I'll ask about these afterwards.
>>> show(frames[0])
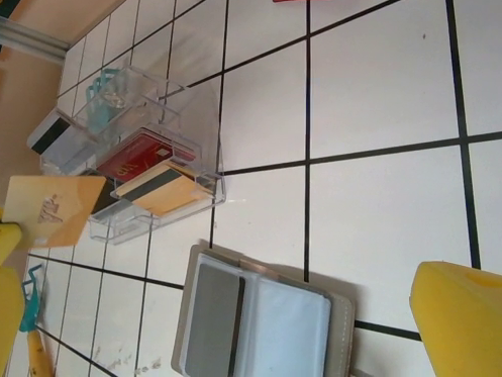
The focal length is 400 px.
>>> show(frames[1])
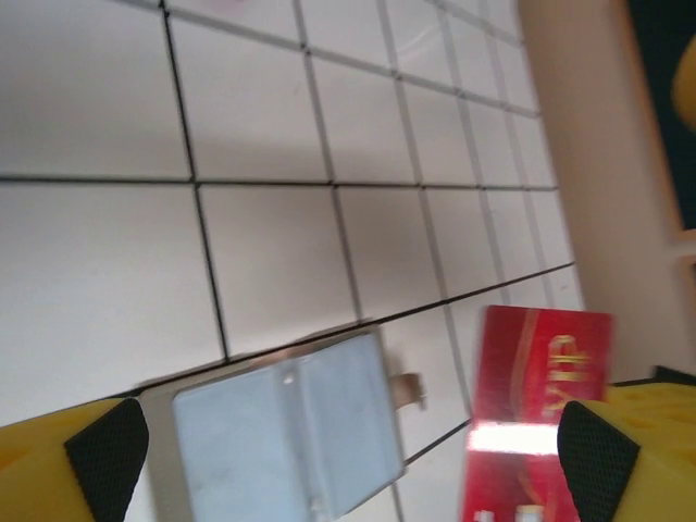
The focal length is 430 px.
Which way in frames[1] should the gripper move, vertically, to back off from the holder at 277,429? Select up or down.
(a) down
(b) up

b

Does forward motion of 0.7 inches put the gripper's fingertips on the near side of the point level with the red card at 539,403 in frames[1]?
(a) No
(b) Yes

b

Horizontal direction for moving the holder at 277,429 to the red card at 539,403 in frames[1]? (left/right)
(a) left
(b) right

b

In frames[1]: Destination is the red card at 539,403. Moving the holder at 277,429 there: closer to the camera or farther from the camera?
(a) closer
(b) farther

a

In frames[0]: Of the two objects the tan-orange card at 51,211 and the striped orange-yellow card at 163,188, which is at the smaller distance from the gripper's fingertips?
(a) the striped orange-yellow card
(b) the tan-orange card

b

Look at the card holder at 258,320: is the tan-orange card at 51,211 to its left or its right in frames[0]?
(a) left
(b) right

a

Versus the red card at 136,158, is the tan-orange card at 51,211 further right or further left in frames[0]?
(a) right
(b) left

b

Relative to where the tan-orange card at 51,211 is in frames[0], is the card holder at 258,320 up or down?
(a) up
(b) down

b

